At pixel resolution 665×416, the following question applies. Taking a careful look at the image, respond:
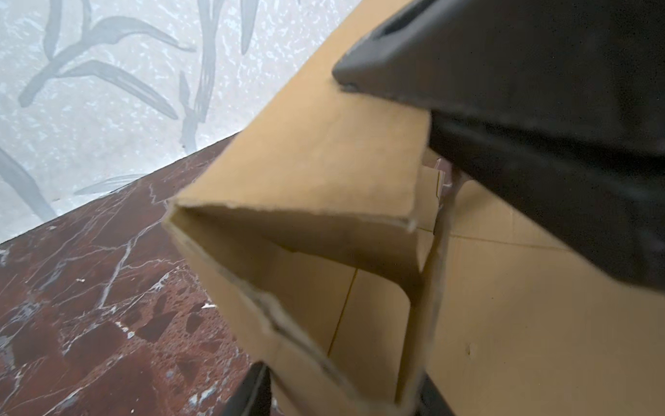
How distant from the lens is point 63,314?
30.1cm

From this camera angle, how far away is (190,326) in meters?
0.260

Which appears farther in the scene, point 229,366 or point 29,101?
point 29,101

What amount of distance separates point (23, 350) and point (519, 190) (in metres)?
0.385

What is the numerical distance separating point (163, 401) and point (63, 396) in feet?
0.275

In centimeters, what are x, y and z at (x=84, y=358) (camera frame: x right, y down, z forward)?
(-19.2, 10.8, 26.1)

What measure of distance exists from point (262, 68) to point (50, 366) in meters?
0.425

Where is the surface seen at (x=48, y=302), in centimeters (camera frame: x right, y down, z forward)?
(-27.0, 8.3, 31.8)

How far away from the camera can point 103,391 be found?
0.236 m

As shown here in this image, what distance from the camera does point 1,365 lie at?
275mm

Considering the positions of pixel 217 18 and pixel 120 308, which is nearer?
pixel 120 308

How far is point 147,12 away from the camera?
0.419m

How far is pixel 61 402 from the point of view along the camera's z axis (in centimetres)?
23.8

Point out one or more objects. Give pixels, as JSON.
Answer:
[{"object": "paper box", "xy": [311, 167]}]

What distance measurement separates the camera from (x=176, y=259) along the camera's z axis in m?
0.319

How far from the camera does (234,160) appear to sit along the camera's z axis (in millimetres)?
76

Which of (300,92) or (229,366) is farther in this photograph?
(229,366)

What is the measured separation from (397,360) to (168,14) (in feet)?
1.569
